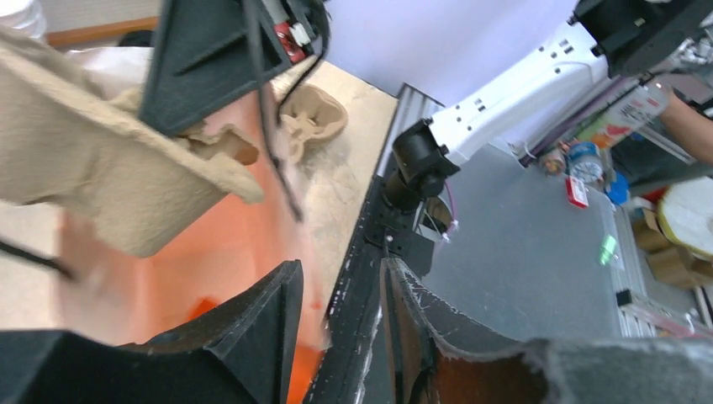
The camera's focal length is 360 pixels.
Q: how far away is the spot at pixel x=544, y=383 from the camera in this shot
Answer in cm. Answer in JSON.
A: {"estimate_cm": 3.2}
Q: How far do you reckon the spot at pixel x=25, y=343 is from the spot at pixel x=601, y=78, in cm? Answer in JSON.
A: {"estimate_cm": 48.3}
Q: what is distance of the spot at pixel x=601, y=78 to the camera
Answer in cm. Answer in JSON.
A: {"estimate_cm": 38.8}
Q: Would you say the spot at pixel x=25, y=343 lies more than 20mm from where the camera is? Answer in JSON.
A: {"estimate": true}
